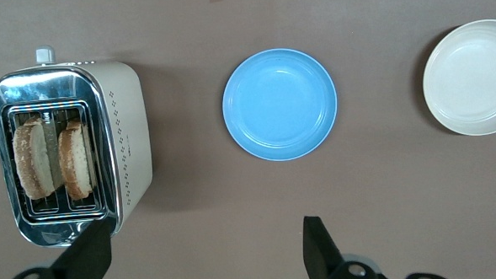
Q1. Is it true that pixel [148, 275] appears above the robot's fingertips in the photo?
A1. No.

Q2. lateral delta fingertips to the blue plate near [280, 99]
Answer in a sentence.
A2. Measured left/right from the fingertips, the blue plate near [280, 99] sits 10.0 centimetres right.

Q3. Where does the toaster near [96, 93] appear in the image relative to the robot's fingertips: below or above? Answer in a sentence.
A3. The toaster near [96, 93] appears above the robot's fingertips in the image.

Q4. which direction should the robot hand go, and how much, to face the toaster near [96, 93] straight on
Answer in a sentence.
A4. The sideways and vertical offset from the gripper's axis to the toaster near [96, 93] is 16.0 centimetres left and 4.9 centimetres up.

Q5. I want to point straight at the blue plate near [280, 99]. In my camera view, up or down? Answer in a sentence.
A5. In the camera picture, the jaws need to travel toward the blue plate near [280, 99] by going up.

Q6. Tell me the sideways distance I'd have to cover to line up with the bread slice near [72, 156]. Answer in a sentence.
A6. Taken left-right from the claw, the bread slice near [72, 156] is located 18.0 centimetres left.

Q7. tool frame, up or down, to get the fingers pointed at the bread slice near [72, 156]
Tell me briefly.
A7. Move the gripper down.

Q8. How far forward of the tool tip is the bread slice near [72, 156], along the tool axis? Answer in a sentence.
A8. Moving straight along its axis, the tool tip reaches the level of the bread slice near [72, 156] after 22.7 centimetres.

